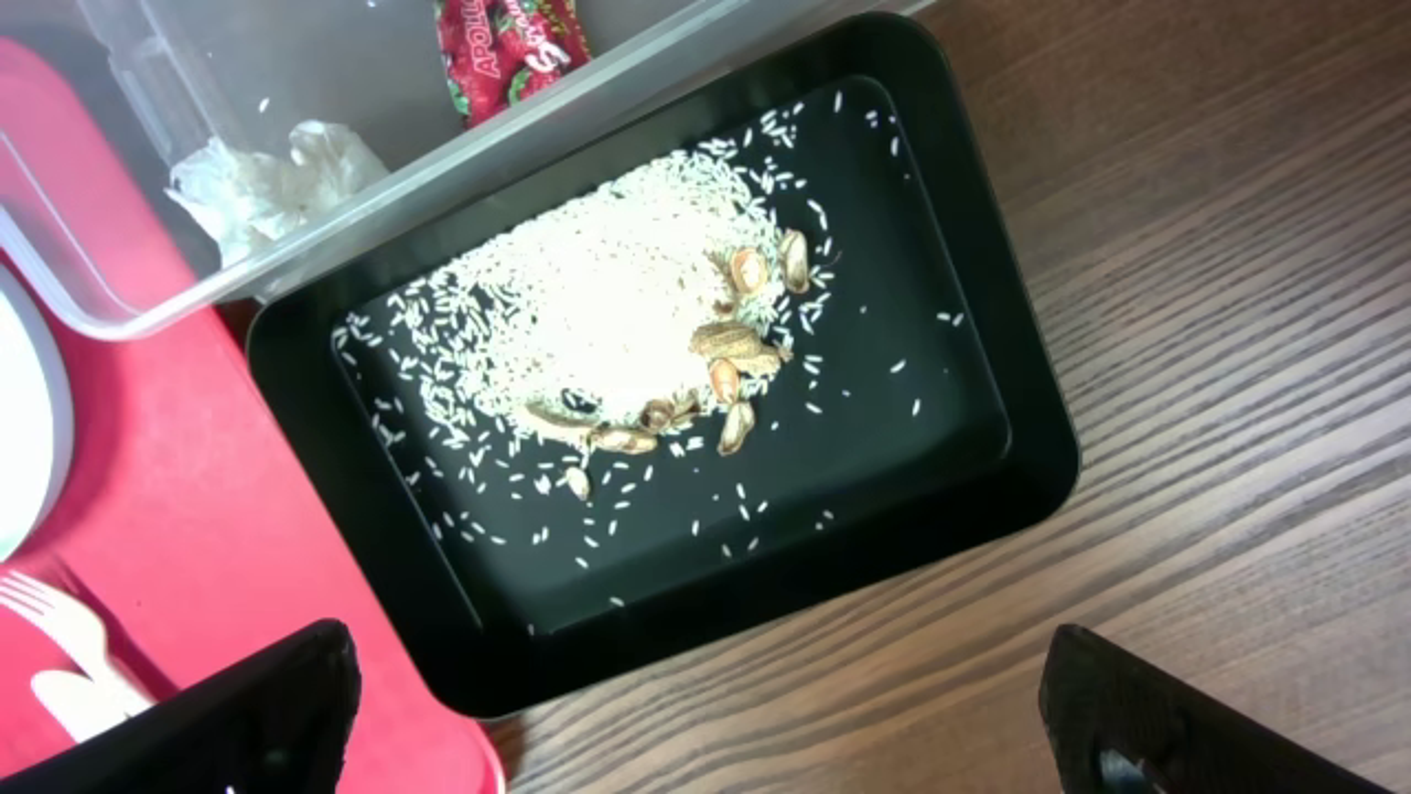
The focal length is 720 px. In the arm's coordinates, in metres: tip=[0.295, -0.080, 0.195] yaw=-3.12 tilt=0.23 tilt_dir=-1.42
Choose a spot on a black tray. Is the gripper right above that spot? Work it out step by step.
Black tray: at (942, 477)
Where the gripper would land: (716, 386)
Gap right in the picture ≈ 0.094 m
Gap up in the picture ≈ -0.038 m
Picture right, in the arm's axes = (cos(yaw), sin(yaw)) = (cos(-3.12), sin(-3.12)) = (-1.000, -0.022)
Picture up, in the arm's axes = (-sin(yaw), cos(yaw)) = (0.022, -1.000)
Move = gap right × picture right + gap up × picture up = 0.094 × (-1.000, -0.022) + (-0.038) × (0.022, -1.000) = (-0.095, 0.036) m
New position = tip + move = (0.295, -0.080) + (-0.095, 0.036) = (0.200, -0.044) m
Distance to move = √((-0.095)² + 0.036²) = 0.102 m
Lined up (within 0.02 m)? 0.102 ≥ 0.02, so no
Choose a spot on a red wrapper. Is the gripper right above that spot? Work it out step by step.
Red wrapper: at (512, 40)
Where the gripper would land: (716, 386)
Gap right in the picture ≈ -0.076 m
Gap up in the picture ≈ 0.129 m
Picture right, in the arm's axes = (cos(yaw), sin(yaw)) = (cos(-3.12), sin(-3.12)) = (-1.000, -0.022)
Picture up, in the arm's axes = (-sin(yaw), cos(yaw)) = (0.022, -1.000)
Move = gap right × picture right + gap up × picture up = -0.076 × (-1.000, -0.022) + 0.129 × (0.022, -1.000) = (0.079, -0.127) m
New position = tip + move = (0.295, -0.080) + (0.079, -0.127) = (0.374, -0.207) m
Distance to move = √(0.079² + (-0.127)²) = 0.150 m
Lined up (within 0.02 m)? 0.150 ≥ 0.02, so no
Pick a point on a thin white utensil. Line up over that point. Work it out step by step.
Thin white utensil: at (80, 642)
Where the gripper would land: (716, 386)
Gap right in the picture ≈ -0.300 m
Gap up in the picture ≈ -0.129 m
Picture right, in the arm's axes = (cos(yaw), sin(yaw)) = (cos(-3.12), sin(-3.12)) = (-1.000, -0.022)
Picture up, in the arm's axes = (-sin(yaw), cos(yaw)) = (0.022, -1.000)
Move = gap right × picture right + gap up × picture up = -0.300 × (-1.000, -0.022) + (-0.129) × (0.022, -1.000) = (0.297, 0.136) m
New position = tip + move = (0.295, -0.080) + (0.297, 0.136) = (0.592, 0.056) m
Distance to move = √(0.297² + 0.136²) = 0.327 m
Already lined up (within 0.02 m)? 0.327 ≥ 0.02, so no
